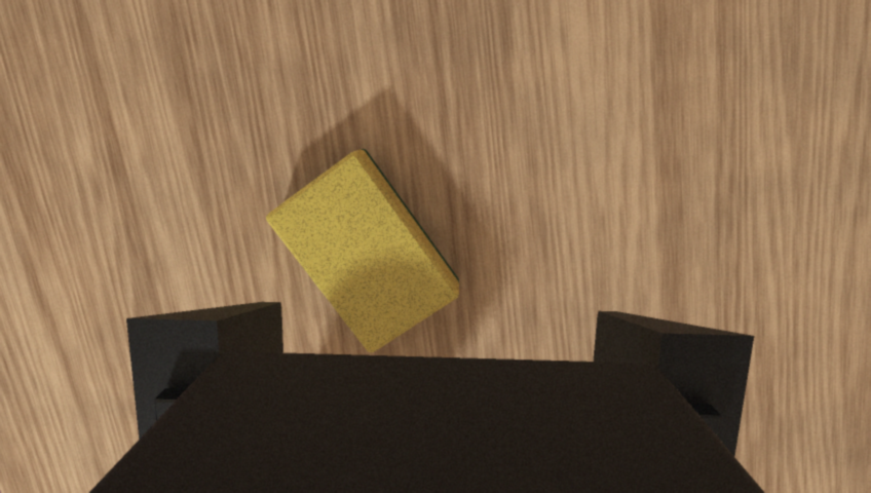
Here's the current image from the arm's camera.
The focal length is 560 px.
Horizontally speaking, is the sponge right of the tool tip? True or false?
false

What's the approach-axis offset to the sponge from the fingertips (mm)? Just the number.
110

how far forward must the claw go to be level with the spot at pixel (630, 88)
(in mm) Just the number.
131

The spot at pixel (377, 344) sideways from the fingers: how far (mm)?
left by 33

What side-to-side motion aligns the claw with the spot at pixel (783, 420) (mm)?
right by 196

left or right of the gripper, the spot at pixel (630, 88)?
right

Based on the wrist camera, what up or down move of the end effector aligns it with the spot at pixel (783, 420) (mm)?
down by 104

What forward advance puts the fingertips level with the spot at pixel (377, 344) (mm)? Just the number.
110

